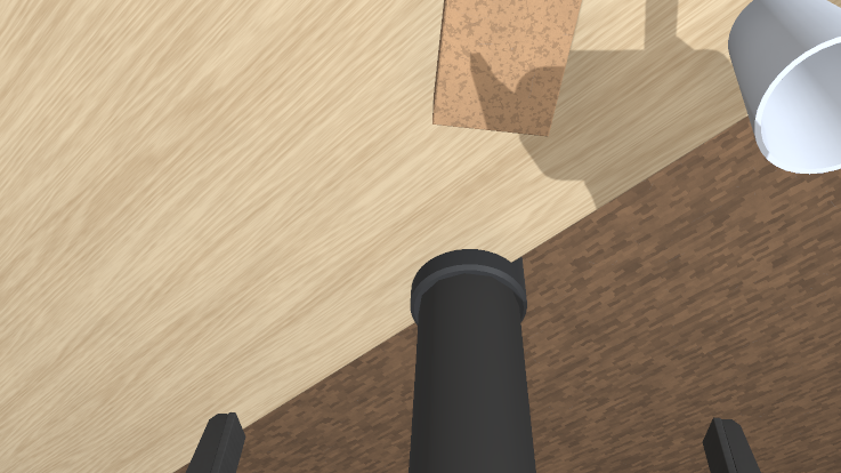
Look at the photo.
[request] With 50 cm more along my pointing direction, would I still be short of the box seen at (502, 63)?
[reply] No.
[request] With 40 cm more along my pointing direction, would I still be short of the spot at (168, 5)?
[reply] No.
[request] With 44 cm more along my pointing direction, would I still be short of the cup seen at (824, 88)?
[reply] No.
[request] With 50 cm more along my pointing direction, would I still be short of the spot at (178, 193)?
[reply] No.
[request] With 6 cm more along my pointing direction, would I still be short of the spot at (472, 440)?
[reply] Yes.
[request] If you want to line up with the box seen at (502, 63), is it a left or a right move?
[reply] It's right for the box seen at (502, 63).
